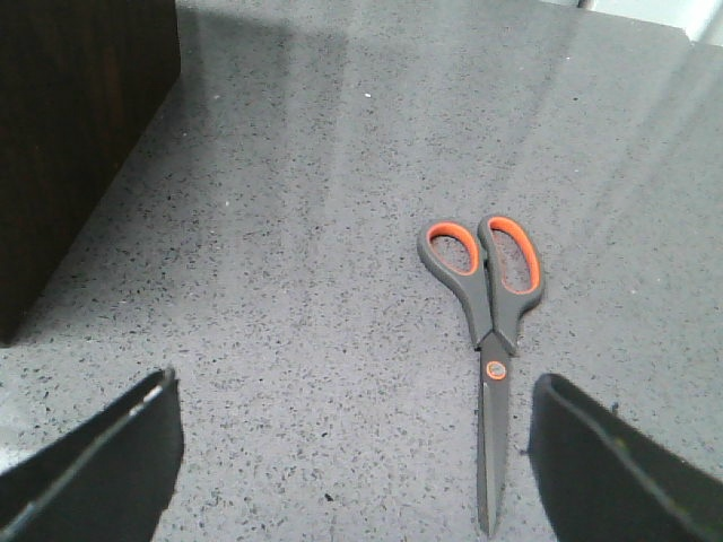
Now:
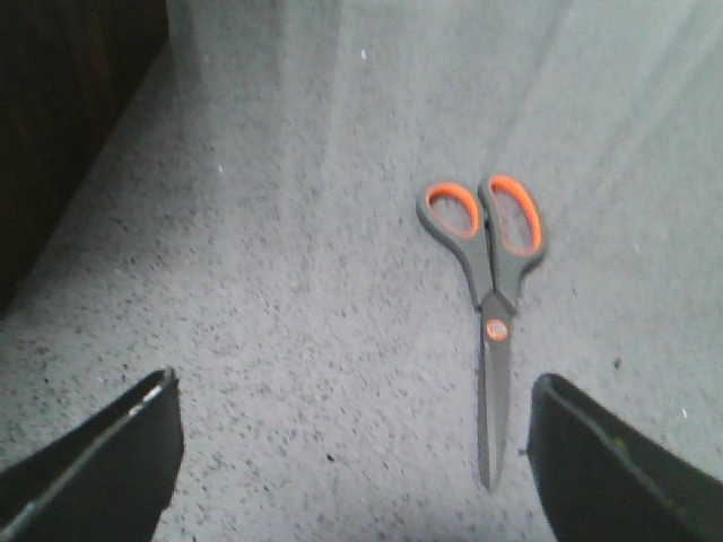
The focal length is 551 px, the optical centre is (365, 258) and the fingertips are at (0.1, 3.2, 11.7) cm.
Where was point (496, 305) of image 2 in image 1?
[496, 346]
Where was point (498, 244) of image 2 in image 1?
[497, 284]
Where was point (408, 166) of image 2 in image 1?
[409, 204]
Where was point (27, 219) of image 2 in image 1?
[39, 248]
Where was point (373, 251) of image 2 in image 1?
[374, 287]
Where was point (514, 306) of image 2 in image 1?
[513, 347]
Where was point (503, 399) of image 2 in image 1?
[502, 441]
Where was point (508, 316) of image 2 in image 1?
[508, 357]
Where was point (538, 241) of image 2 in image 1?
[536, 282]
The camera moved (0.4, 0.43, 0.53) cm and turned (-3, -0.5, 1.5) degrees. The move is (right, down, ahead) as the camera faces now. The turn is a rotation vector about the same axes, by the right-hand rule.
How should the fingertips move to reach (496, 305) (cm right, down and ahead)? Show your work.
In image 1: (496, 346)
Lens distortion: small
Corrected for the turn = (496, 346) rotated by (3, 0.5, -1.5) degrees = (502, 313)
Disparity in y = 313 − 305 = 8 px, too small to triangulate
Estimated depth ≈ 30.0 cm
Right of the camera = (x − centre x) × depth ÷ focal length = (496 − 365) × 30.0 ÷ 551 = 7.1 cm
Down from the camera = (y − centre y) × depth ÷ focal length = (305 − 258) × 30.0 ÷ 551 = 2.6 cm
From the fingertips = (right, down, depth) − fingertips = (7.1, 2.6, 30.0) − (0.1, 3.2, 11.7) = (7.0, -0.6, 18.3) cm
Between the fingers? no
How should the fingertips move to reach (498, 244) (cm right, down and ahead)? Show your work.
In image 1: (497, 284)
Lens distortion: small
Corrected for the turn = (497, 284) rotated by (3, 0.5, -1.5) degrees = (502, 252)
Disparity in y = 252 − 244 = 8 px, too small to triangulate
Estimated depth ≈ 32.4 cm
Right of the camera = (x − centre x) × depth ÷ focal length = (498 − 365) × 32.4 ÷ 551 = 7.8 cm
Down from the camera = (y − centre y) × depth ÷ focal length = (244 − 258) × 32.4 ÷ 551 = -0.8 cm
From the fingertips = (right, down, depth) − fingertips = (7.8, -0.8, 32.4) − (0.1, 3.2, 11.7) = (7.7, -4.0, 20.7) cm
Between the fingers? no
